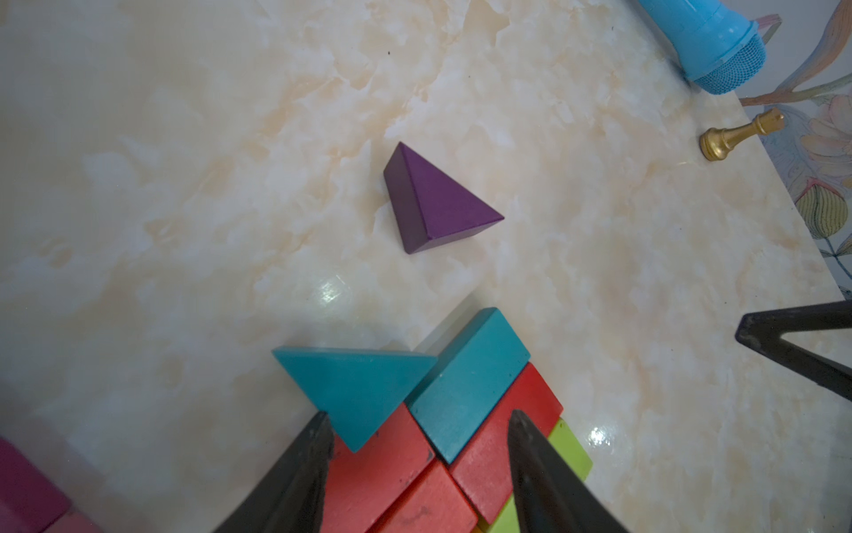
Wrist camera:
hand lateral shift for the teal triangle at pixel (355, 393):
left by 0.02 metres
